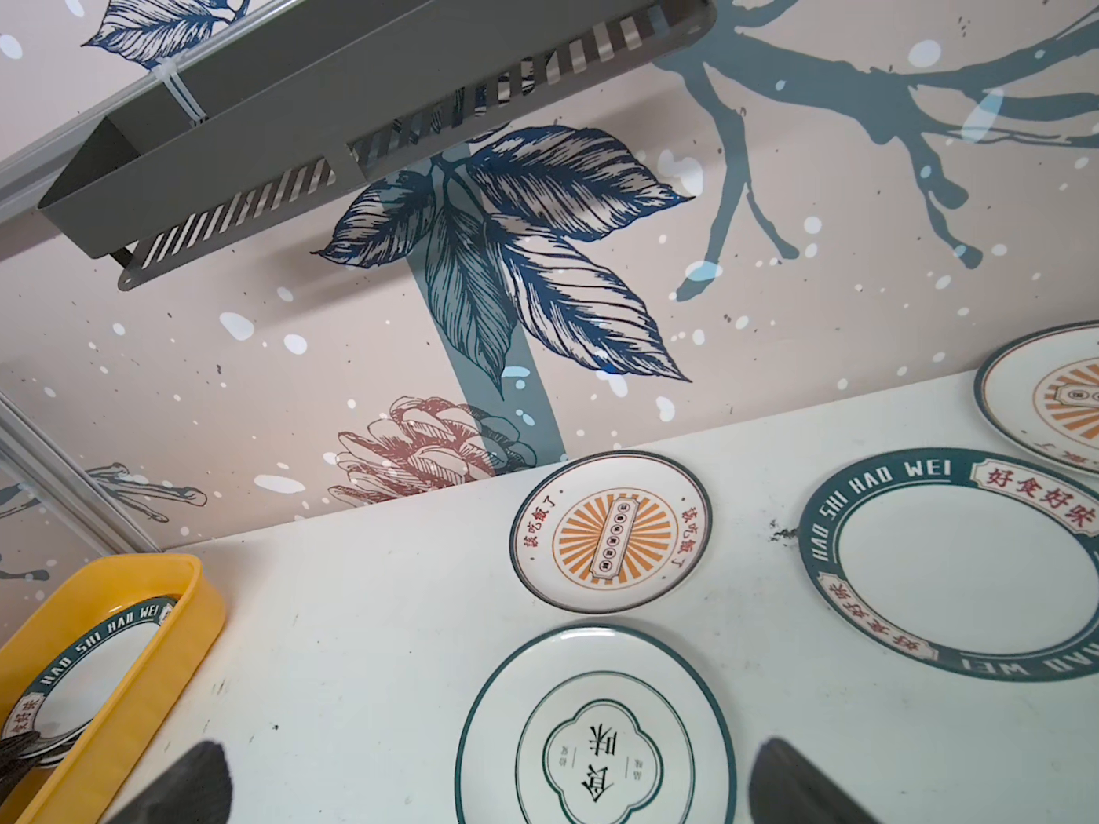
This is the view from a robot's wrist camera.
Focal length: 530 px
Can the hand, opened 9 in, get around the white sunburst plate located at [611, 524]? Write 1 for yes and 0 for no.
1
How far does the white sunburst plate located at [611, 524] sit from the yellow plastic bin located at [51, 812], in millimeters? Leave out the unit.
507
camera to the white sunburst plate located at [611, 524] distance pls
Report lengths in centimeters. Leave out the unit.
48.7
